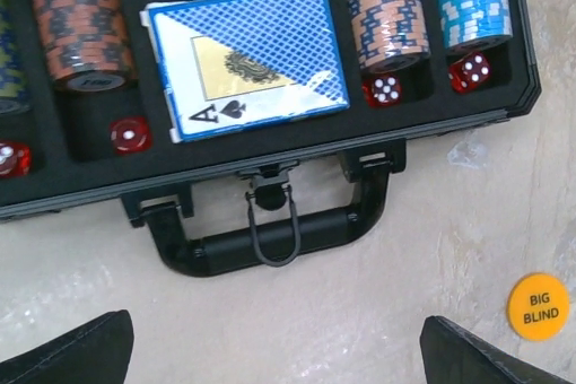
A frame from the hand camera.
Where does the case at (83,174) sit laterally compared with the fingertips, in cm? Left by 10.0 cm.
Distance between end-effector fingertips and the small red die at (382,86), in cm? 17.4 cm.
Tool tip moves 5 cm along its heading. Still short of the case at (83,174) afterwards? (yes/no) Yes.
